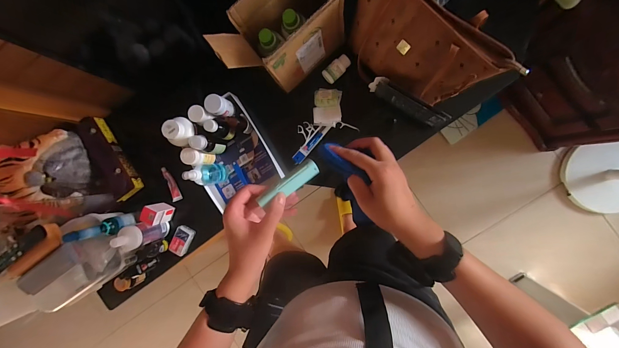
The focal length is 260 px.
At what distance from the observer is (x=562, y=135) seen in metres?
0.963

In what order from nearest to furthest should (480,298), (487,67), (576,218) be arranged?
(480,298)
(487,67)
(576,218)

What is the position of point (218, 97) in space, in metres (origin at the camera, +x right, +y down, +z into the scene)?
(-0.225, -0.189, 0.657)

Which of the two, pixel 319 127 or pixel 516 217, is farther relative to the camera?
pixel 516 217

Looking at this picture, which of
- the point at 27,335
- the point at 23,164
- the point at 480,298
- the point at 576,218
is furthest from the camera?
the point at 27,335

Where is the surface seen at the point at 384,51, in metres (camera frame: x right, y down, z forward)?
(0.170, -0.275, 0.596)

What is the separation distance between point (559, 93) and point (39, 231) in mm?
1526

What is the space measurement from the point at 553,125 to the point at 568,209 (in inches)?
15.26

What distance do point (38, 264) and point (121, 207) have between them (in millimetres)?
214

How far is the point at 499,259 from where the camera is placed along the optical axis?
119.5 cm

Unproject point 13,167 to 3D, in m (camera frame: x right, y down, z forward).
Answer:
(-0.669, -0.015, 0.599)

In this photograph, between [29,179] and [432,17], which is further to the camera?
[29,179]

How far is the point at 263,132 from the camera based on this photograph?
777 millimetres

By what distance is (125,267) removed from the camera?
2.274ft

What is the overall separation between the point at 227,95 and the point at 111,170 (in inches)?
15.08

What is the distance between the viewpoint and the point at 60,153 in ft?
2.216

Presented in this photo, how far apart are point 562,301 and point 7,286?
1.755 m

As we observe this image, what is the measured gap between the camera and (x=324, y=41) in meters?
0.640

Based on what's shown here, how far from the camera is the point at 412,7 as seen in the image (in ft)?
1.631

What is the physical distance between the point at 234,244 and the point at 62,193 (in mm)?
748

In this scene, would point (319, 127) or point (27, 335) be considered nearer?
point (319, 127)

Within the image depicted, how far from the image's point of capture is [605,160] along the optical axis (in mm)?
996

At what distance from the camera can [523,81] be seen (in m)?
0.974
